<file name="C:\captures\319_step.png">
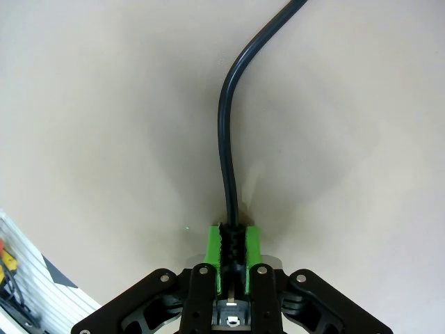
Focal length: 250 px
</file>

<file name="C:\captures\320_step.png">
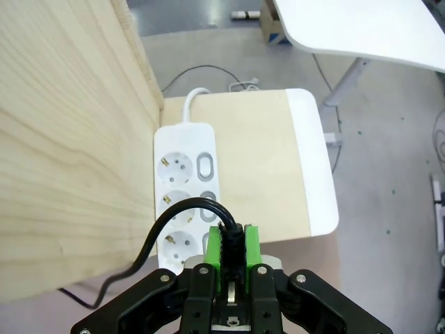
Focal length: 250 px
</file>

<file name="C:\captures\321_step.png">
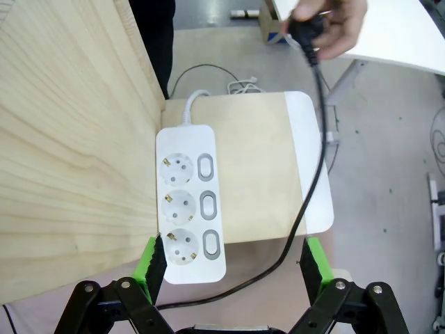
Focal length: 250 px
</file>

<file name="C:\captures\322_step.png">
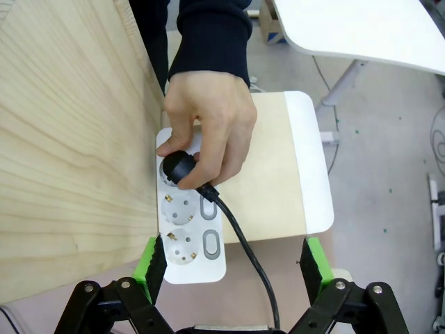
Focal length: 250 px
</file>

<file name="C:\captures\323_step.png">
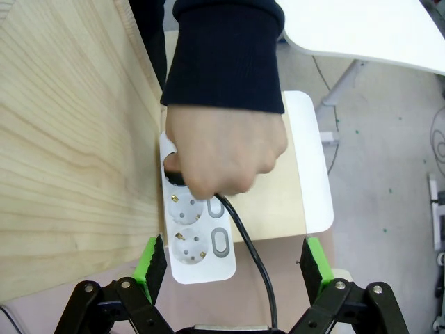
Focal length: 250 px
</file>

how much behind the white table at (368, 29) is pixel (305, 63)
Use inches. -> approx. 39.5 inches
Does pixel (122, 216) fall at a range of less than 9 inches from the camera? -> yes
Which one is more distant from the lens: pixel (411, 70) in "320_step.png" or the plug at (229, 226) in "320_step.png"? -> pixel (411, 70) in "320_step.png"
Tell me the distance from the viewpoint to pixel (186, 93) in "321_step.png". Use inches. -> approx. 54.9 inches
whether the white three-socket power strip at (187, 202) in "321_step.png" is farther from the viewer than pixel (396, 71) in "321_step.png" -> no
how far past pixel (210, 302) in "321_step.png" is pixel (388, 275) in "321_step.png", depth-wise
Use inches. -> approx. 33.8 inches
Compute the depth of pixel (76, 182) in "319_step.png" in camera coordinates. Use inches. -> approx. 5.9 inches
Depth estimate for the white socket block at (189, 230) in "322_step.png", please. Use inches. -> approx. 10.3 inches
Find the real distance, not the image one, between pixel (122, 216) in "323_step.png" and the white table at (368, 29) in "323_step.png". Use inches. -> approx. 25.1 inches
